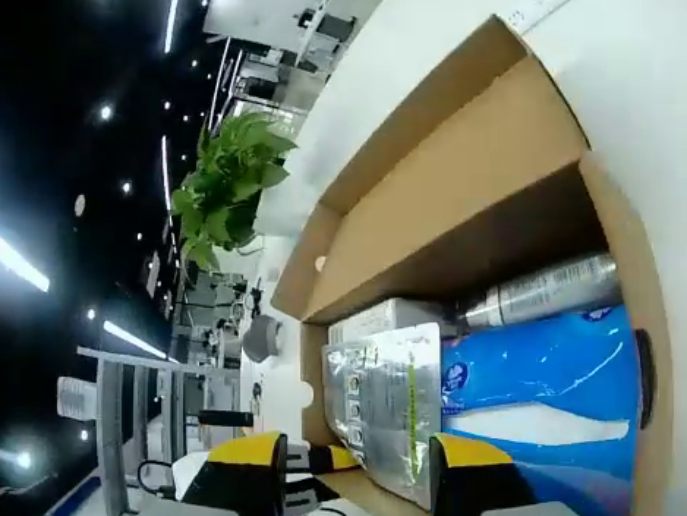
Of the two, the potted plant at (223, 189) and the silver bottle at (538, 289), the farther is the potted plant.
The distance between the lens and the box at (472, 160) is 0.154 m.
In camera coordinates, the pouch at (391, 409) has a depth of 0.187 m.
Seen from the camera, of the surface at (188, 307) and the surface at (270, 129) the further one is the surface at (188, 307).
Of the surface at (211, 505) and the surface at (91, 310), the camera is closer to the surface at (211, 505).
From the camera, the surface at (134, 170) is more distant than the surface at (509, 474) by 3.388 m.
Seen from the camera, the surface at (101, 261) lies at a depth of 2.924 m.
